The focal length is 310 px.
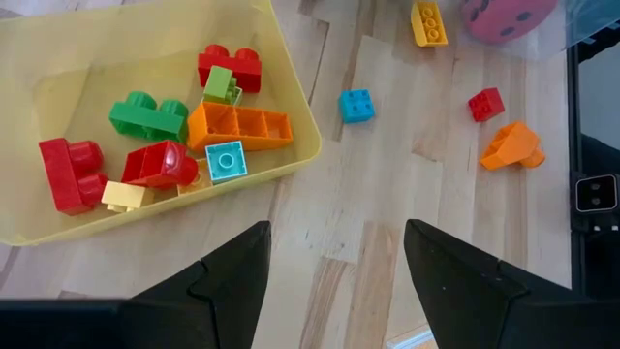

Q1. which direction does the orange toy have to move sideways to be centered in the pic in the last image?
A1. left

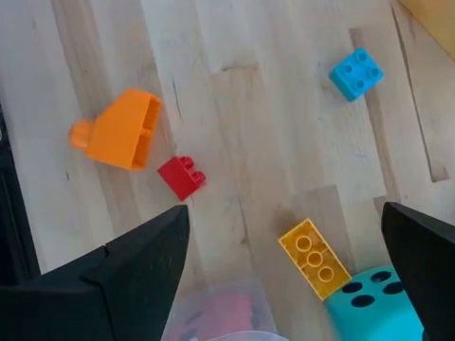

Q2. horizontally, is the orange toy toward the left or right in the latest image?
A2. left

